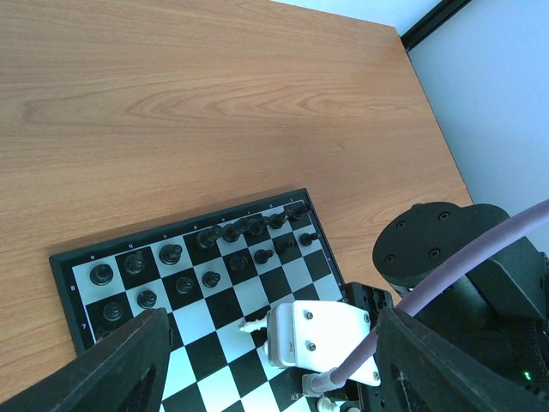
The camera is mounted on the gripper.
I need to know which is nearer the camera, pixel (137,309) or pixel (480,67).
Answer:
Pixel (137,309).
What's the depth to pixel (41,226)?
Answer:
Around 28.3 cm.
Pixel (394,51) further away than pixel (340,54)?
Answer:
Yes.
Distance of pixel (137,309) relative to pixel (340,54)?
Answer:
Around 52.0 cm.
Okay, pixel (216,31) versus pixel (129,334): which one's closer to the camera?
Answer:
Pixel (129,334).
